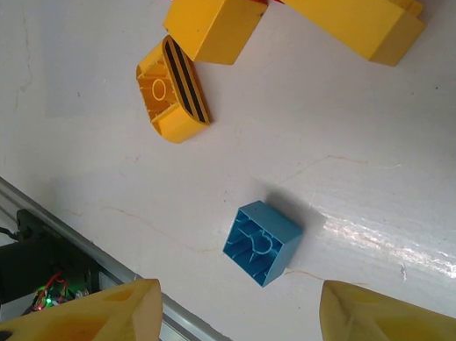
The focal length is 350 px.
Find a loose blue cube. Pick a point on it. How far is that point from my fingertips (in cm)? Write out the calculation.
Where the fingertips would meet: at (241, 296), depth: about 9.4 cm
Loose blue cube: at (262, 242), depth: about 19.3 cm
Ahead = object depth - fingertip depth = 19.3 - 9.4 = 9.9 cm
Right of the fingertips: about 1.3 cm
Down from the fingertips: about 0.5 cm
Straight-line distance = sqrt(ahead^2 + right^2 + down^2) = sqrt(9.9^2 + 1.3^2 + 0.5^2) = 10.0 cm
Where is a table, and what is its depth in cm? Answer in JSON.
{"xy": [379, 165], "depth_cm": 15.6}
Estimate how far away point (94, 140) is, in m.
0.318
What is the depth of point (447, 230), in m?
0.142
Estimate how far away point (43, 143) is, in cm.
39.5
